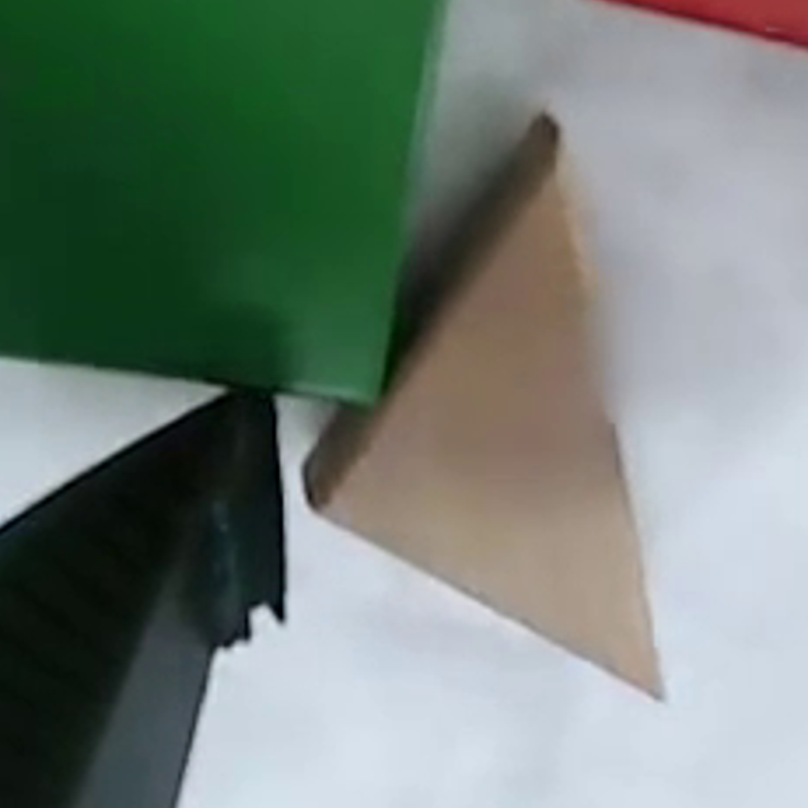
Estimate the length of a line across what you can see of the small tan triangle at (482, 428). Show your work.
Actual size ≈ 2.4 cm
Opposite edges: (309, 462), (608, 405)
Size in pixels = √((608 − 309)² + (462 − 405)²) = 304 px
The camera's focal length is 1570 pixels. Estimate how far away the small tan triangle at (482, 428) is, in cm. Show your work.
Distance from the camera = focal length × actual size / size in pixels = 1570 × 2.4 / 304 = 12.4 cm
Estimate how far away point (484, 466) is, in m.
0.12
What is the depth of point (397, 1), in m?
0.10
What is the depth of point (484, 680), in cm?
13.5
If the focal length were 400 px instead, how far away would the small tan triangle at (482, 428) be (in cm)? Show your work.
Distance from the camera = focal length × actual size / size in pixels = 400 × 2.4 / 304 = 3.2 cm
